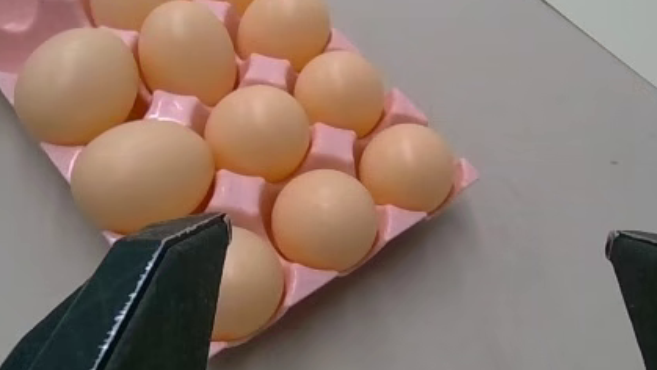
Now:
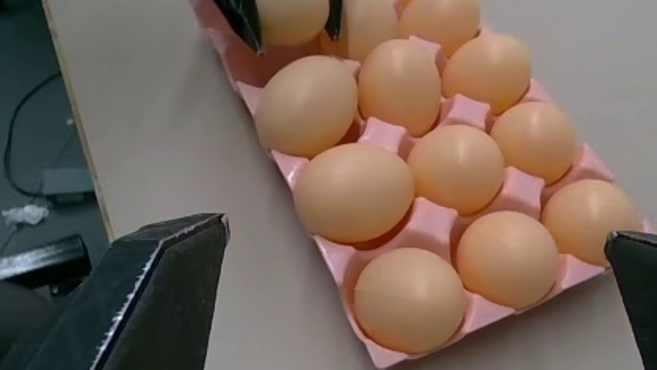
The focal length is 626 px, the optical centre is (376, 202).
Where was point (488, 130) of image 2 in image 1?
[290, 88]
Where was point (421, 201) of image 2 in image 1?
[223, 174]
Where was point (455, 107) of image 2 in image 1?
[252, 67]
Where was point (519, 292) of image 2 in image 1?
[341, 252]
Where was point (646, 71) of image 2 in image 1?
[450, 11]
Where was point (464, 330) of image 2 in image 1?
[287, 303]
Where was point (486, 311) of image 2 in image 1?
[308, 279]
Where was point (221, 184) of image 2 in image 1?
out of view
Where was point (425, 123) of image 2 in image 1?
[221, 88]
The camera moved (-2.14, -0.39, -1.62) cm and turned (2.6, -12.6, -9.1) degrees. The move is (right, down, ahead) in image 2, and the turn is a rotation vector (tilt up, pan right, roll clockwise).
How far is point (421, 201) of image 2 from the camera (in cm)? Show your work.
Match in image 1: (223, 174)
Lens distortion: small
Without the rotation = (223, 174) rotated by (-2.6, 12.6, 9.1) degrees = (367, 190)
Shift in x = 367 - 421 = -54 px
Pixels from centre = 367 - 376 = -9 px
Depth = (focal length * move right - pixels from centre * move ahead) / shift = (626 * (-2.14) - (-9) * (-1.62)) / (-54) = (-1339.64 - 14.58) / (-54) = -1354.22 / (-54) = 25.1 cm
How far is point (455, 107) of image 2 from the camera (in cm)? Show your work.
Match in image 1: (252, 67)
Lens distortion: small
Without the rotation = (252, 67) rotated by (-2.6, 12.6, 9.1) degrees = (411, 92)
Shift in x = 411 - 455 = -44 px
Pixels from centre = 411 - 376 = 35 px
Depth = (focal length * move right - pixels from centre * move ahead) / shift = (626 * (-2.14) - 35 * (-1.62)) / (-44) = (-1339.64 - (-56.7)) / (-44) = -1282.94 / (-44) = 29.2 cm
